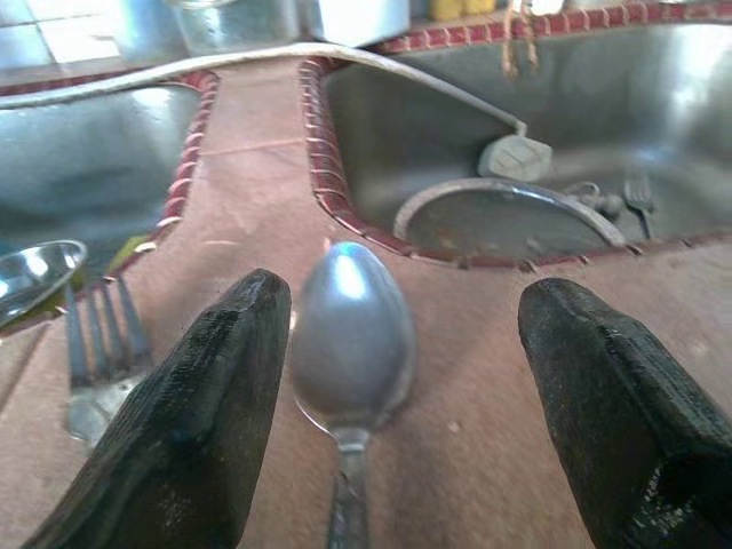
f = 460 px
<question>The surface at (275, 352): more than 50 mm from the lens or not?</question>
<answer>yes</answer>
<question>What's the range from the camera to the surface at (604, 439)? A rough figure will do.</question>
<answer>Roughly 69 mm.</answer>
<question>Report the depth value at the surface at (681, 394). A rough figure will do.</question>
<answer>Its depth is about 62 mm.</answer>
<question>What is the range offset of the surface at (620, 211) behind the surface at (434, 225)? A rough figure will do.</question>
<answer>Roughly 60 mm.</answer>
